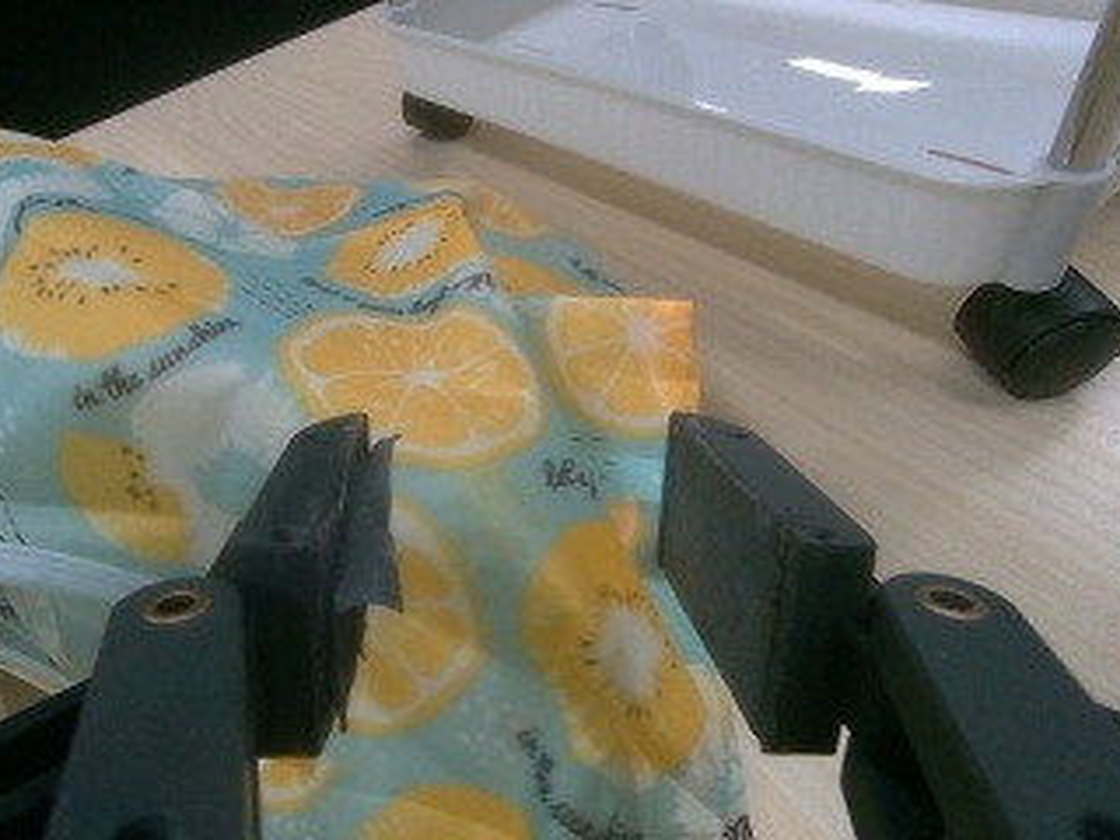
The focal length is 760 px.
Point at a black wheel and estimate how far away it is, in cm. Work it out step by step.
Pixel: (1041, 334)
Edges: (997, 284), (1088, 376)
Span in the image = sqrt((1088 - 997)**2 + (376 - 284)**2) = 129 px
Actual span ~ 3.8 cm
Depth = focal length * actual span / span in the image = 760 * 3.8 / 129 = 22.4 cm
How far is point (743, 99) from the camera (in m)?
0.35
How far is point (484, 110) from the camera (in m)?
0.37
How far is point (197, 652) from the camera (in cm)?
6.1
